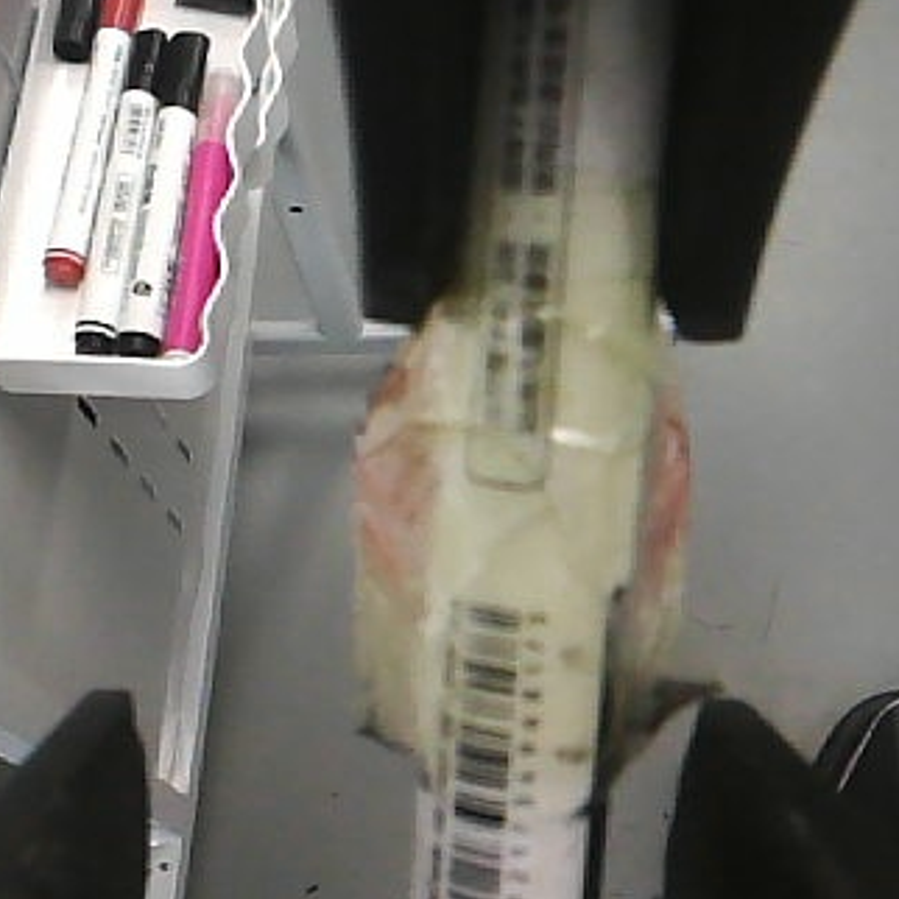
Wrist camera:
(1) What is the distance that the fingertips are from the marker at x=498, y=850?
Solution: Straight-line range from the fingertips to the marker at x=498, y=850: 0.019 metres.
